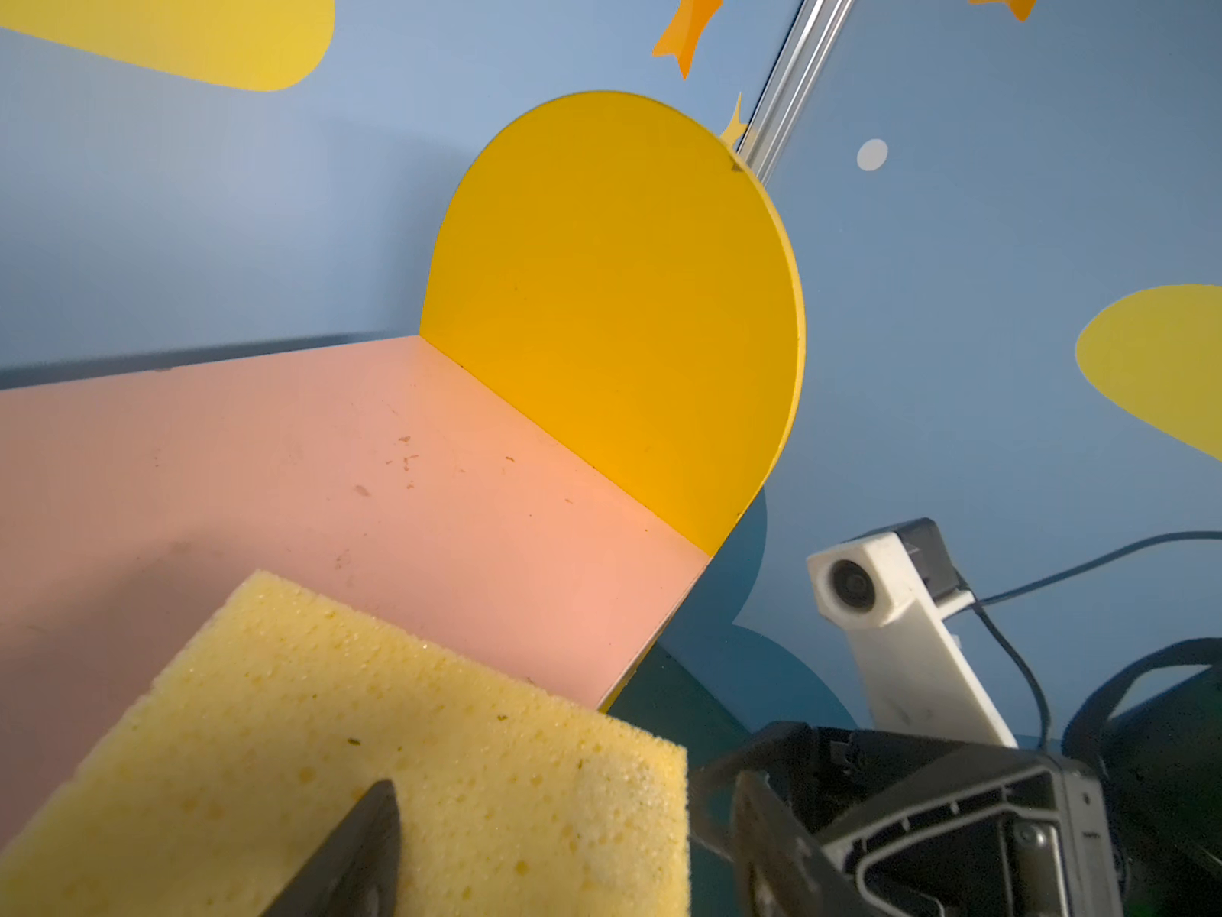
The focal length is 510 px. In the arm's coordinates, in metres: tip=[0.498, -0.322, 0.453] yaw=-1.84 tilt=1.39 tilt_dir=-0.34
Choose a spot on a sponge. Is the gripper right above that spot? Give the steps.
Sponge: at (395, 714)
Where the gripper would land: (531, 839)
Gap right in the picture ~ -0.032 m
Gap up in the picture ~ 0.019 m
Picture right, in the arm's axes = (cos(yaw), sin(yaw)) = (cos(-1.84), sin(-1.84)) = (-0.266, -0.964)
Picture up, in the arm's axes = (-sin(yaw), cos(yaw)) = (0.964, -0.266)
Move = gap right * picture right + gap up * picture up = -0.032 * (-0.266, -0.964) + 0.019 * (0.964, -0.266) = (0.027, 0.026) m
Target = tip + move = (0.498, -0.322) + (0.027, 0.026) = (0.525, -0.296) m
Distance to move = sqrt(0.027**2 + 0.026**2) = 0.037 m
Lined up (within 0.02 m)? 0.037 >= 0.02, so no
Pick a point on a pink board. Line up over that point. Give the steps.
Pink board: at (237, 477)
Where the gripper would land: (531, 839)
Gap right in the picture ~ -0.100 m
Gap up in the picture ~ 0.100 m
Picture right, in the arm's axes = (cos(yaw), sin(yaw)) = (cos(-1.84), sin(-1.84)) = (-0.266, -0.964)
Picture up, in the arm's axes = (-sin(yaw), cos(yaw)) = (0.964, -0.266)
Move = gap right * picture right + gap up * picture up = -0.100 * (-0.266, -0.964) + 0.100 * (0.964, -0.266) = (0.123, 0.070) m
Target = tip + move = (0.498, -0.322) + (0.123, 0.070) = (0.621, -0.252) m
Distance to move = sqrt(0.123**2 + 0.070**2) = 0.142 m
Already lined up (within 0.02 m)? 0.142 >= 0.02, so no
